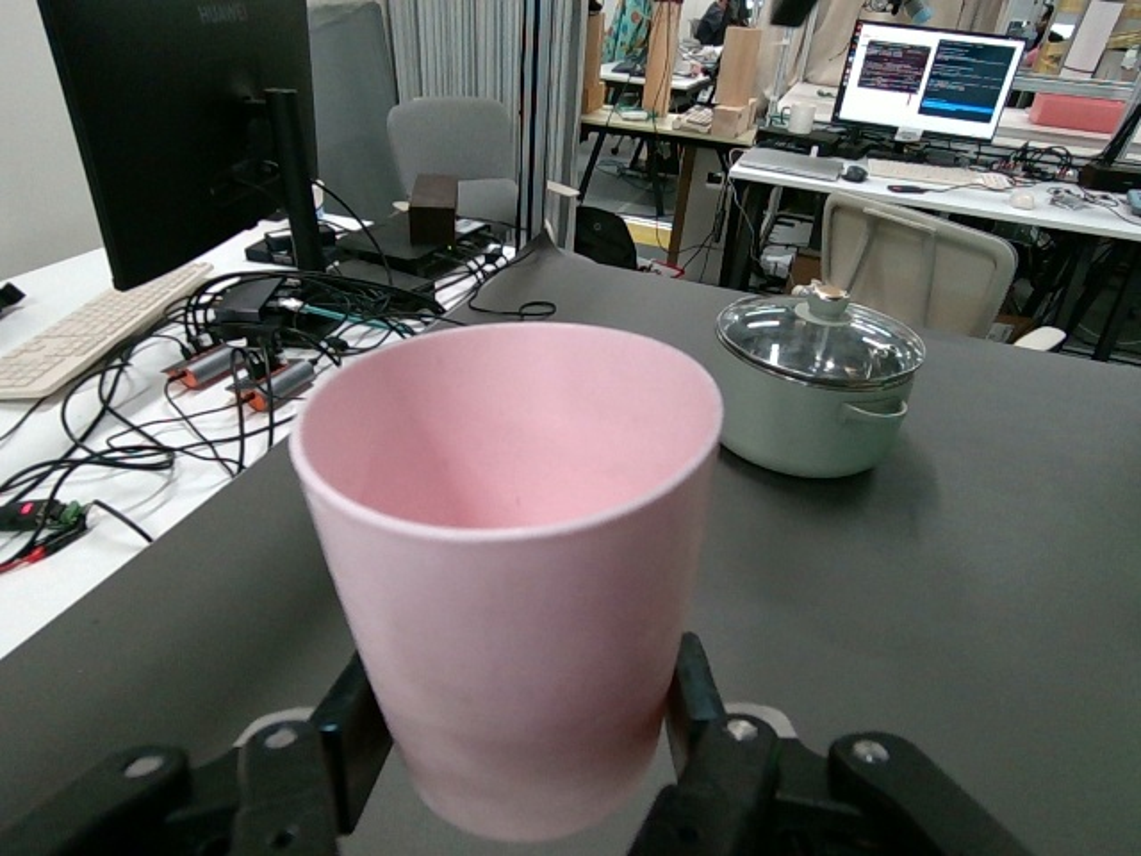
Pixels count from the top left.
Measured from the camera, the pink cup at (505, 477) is 15.5 centimetres away.
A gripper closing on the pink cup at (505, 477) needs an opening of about 5.7 centimetres.
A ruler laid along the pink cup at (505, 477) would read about 9.7 centimetres.
